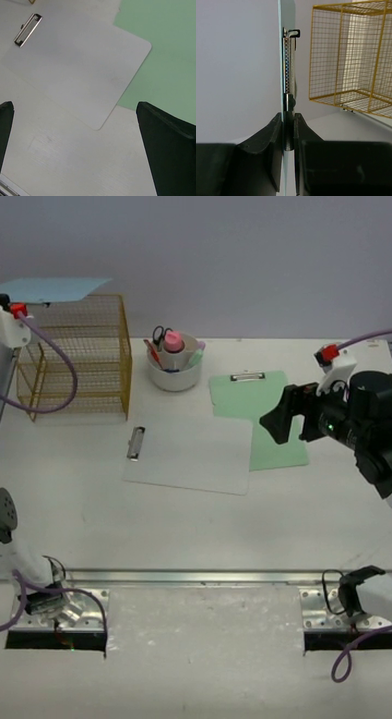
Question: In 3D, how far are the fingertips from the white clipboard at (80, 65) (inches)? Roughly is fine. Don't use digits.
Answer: thirteen inches

